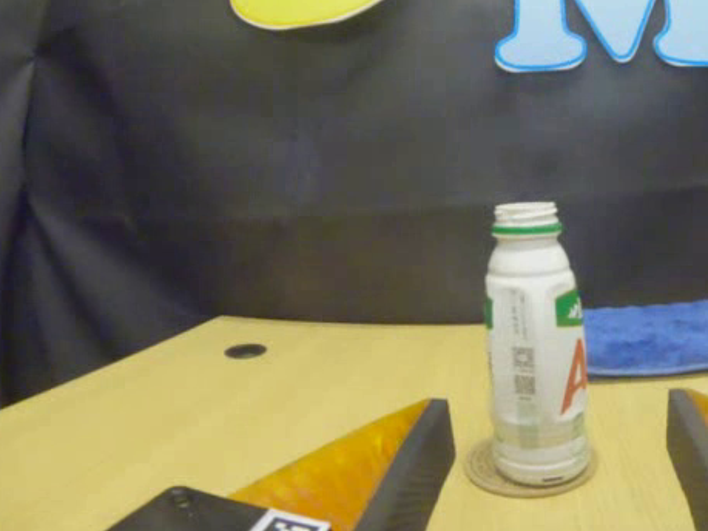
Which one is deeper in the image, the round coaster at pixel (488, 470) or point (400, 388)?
The more distant is point (400, 388).
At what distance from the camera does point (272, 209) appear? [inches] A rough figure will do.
Somewhere near 28 inches.
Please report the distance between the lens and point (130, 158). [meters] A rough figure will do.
The camera is 0.80 meters from point (130, 158).
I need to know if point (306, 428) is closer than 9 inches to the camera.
no
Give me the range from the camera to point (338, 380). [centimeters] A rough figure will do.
Roughly 55 centimeters.
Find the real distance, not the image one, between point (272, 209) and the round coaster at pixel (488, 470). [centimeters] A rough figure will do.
Around 51 centimeters.
